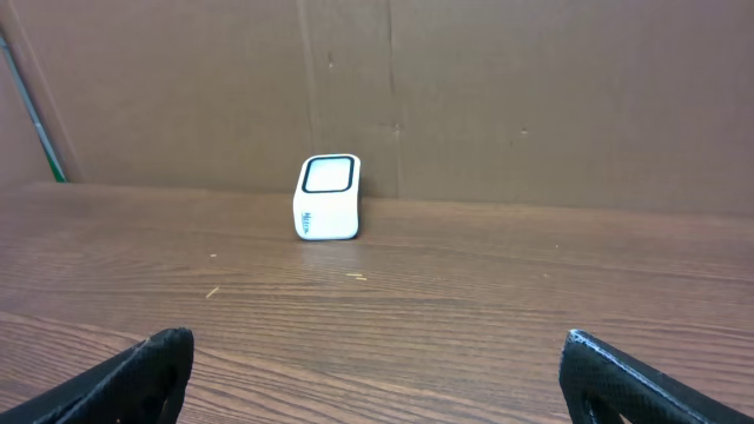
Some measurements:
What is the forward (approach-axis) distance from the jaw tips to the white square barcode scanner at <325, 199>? 16.3 in.
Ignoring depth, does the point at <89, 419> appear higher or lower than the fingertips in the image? Lower.
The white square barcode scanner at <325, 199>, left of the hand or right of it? Left.
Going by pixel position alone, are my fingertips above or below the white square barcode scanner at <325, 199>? Below.
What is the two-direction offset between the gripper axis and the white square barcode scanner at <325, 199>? Left: 2.7 in; down: 5.3 in.
